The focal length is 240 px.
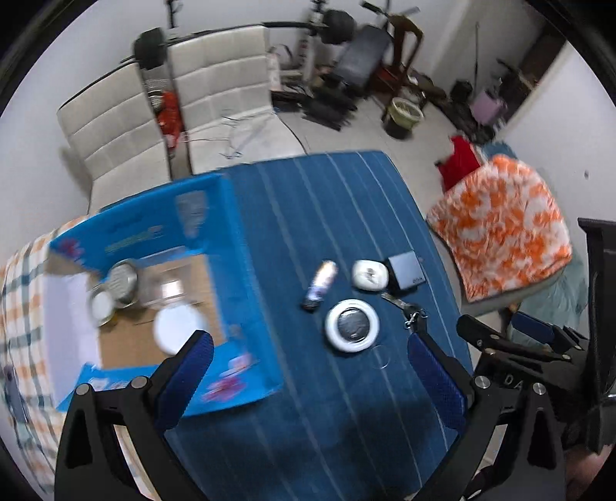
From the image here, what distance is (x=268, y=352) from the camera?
0.20m

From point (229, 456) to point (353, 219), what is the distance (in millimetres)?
421

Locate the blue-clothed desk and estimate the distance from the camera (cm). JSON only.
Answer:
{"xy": [346, 200], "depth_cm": 39.6}

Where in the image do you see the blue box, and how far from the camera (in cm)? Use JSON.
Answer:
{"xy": [153, 235], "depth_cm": 27.6}

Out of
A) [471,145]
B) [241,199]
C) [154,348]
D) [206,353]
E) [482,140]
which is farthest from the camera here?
[482,140]

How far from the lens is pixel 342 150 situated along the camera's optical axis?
55.16 inches

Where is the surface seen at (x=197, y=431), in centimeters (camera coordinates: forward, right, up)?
(24.4, -15.9, -23.8)

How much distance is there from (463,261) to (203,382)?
798mm

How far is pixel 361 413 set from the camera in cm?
28.5

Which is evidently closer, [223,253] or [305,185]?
[223,253]

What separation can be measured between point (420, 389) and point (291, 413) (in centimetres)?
20.2

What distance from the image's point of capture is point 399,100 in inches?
53.27

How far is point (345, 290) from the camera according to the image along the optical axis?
344 mm

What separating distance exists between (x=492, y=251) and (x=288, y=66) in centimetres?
199.5

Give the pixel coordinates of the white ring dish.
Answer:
(352, 326)

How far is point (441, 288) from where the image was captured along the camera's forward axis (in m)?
0.37

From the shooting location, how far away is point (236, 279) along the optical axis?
0.772 ft

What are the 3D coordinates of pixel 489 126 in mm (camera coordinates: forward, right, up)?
(1555, 1814, 1375)

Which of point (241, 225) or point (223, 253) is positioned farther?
point (241, 225)

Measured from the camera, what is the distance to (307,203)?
0.38 metres
